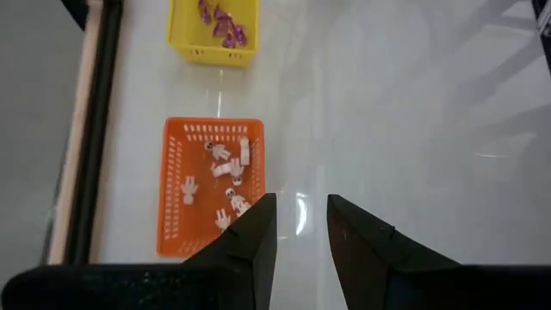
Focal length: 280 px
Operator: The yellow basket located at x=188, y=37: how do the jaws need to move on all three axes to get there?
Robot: The move that takes the tool tip to the yellow basket located at x=188, y=37, in its own frame, is 141 millimetres left, 82 millimetres up and 337 millimetres forward.
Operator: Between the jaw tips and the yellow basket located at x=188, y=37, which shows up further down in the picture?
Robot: In the picture, the jaw tips appear further down.
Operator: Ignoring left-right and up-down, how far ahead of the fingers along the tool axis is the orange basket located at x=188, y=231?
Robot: The axial distance from the jaws to the orange basket located at x=188, y=231 is 192 millimetres.
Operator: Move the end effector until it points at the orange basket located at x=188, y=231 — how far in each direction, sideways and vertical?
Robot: Pointing the fingers straight at the orange basket located at x=188, y=231 calls for a shift of 121 millimetres left and 145 millimetres down.
